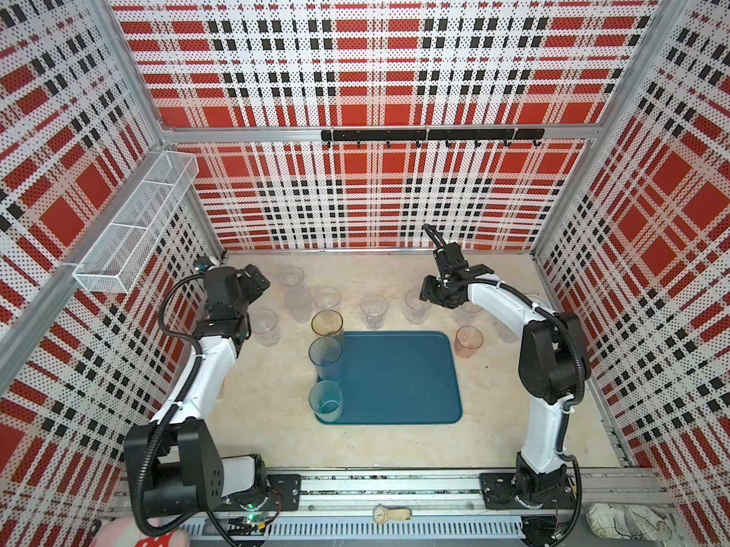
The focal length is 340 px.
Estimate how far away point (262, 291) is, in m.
0.776
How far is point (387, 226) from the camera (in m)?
1.233
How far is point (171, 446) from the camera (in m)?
0.442
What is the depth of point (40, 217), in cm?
58.5
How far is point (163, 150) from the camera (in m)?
0.885
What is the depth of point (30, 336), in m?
0.536
